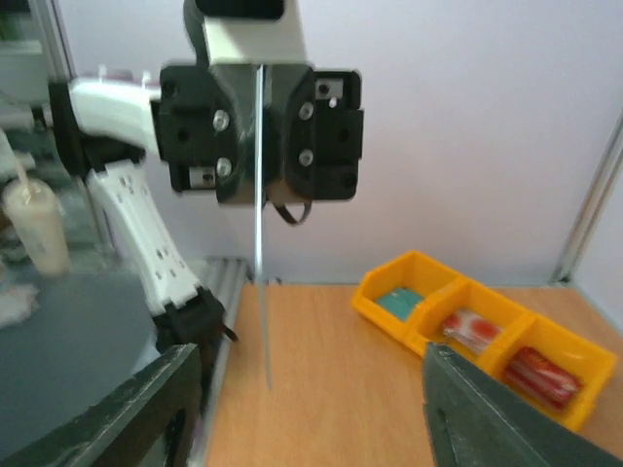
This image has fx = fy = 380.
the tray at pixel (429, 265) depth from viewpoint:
29 inches
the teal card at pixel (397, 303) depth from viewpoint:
28 inches
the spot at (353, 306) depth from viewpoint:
27 inches
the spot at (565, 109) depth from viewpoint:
27 inches
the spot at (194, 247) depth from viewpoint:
33 inches
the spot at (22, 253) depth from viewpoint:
32 inches
